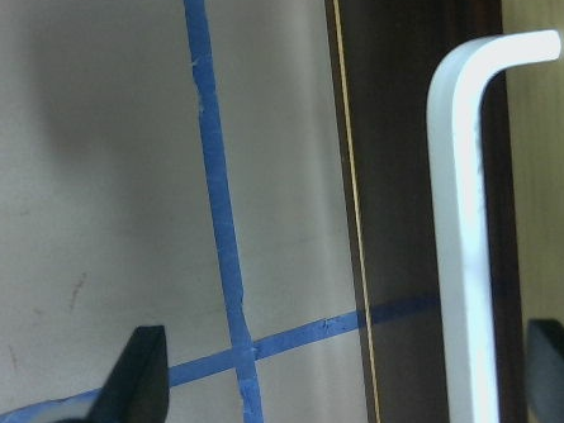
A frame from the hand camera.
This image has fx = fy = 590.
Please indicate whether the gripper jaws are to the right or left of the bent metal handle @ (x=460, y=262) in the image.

Left.

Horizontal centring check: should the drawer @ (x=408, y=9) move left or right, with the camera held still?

Left.

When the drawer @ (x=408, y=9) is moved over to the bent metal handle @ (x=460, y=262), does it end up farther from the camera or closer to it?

Closer.

